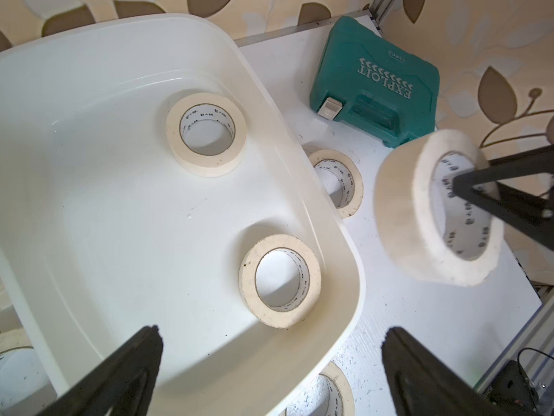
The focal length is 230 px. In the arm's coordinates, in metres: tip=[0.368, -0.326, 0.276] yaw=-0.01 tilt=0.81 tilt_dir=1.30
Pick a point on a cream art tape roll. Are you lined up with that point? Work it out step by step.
Cream art tape roll: pixel (450, 260)
Going straight down, the gripper lands at: (226, 300)
Error right in the image ≈ 0.144 m
Error up in the image ≈ 0.034 m
Image right, in the arm's axes = (cos(yaw), sin(yaw)) = (cos(-0.01), sin(-0.01)) = (1.000, -0.010)
Image up, in the arm's axes = (-sin(yaw), cos(yaw)) = (0.010, 1.000)
Move = error right · image right + error up · image up = 0.144 · (1.000, -0.010) + 0.034 · (0.010, 1.000) = (0.144, 0.033) m
Target = tip + move = (0.368, -0.326) + (0.144, 0.033) = (0.512, -0.293) m
Distance to move = √(0.144² + 0.033²) = 0.148 m
Lined up (within 0.02 m)? 0.148 ≥ 0.02, so no
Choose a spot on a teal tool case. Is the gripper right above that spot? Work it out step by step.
Teal tool case: pixel (374, 90)
Going straight down, the gripper lands at: (226, 300)
Error right in the image ≈ 0.242 m
Error up in the image ≈ 0.333 m
Image right, in the arm's axes = (cos(yaw), sin(yaw)) = (cos(-0.01), sin(-0.01)) = (1.000, -0.010)
Image up, in the arm's axes = (-sin(yaw), cos(yaw)) = (0.010, 1.000)
Move = error right · image right + error up · image up = 0.242 · (1.000, -0.010) + 0.333 · (0.010, 1.000) = (0.245, 0.331) m
Target = tip + move = (0.368, -0.326) + (0.245, 0.331) = (0.613, 0.005) m
Distance to move = √(0.245² + 0.331²) = 0.412 m
Lined up (within 0.02 m)? 0.412 ≥ 0.02, so no
